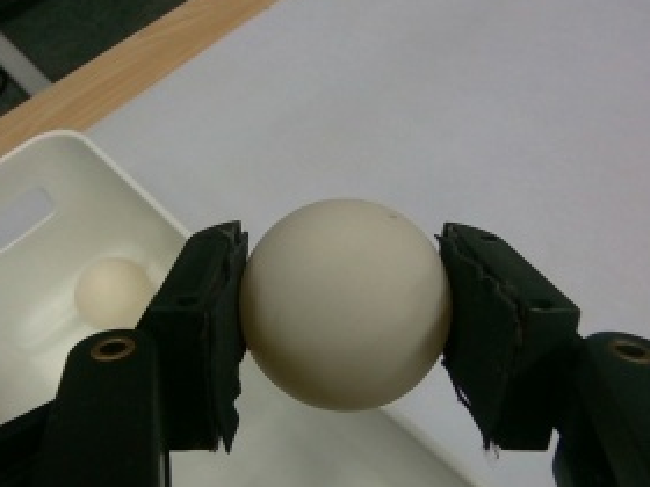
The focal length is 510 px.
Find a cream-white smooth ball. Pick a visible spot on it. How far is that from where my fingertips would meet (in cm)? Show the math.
Where the fingertips would meet: at (337, 282), depth ≈ 11.4 cm
Cream-white smooth ball: at (344, 281), depth ≈ 8.7 cm
Ahead = object depth - fingertip depth = 8.7 - 11.4 = -2.7 cm
Right of the fingertips ≈ -0.1 cm
Down from the fingertips ≈ -0.2 cm
Straight-line distance = √(ahead² + right² + down²) = √((-2.7)² + (-0.1)² + (-0.2)²) = 2.7 cm
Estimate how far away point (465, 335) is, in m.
0.089
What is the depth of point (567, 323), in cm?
7.2
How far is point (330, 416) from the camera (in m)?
0.247
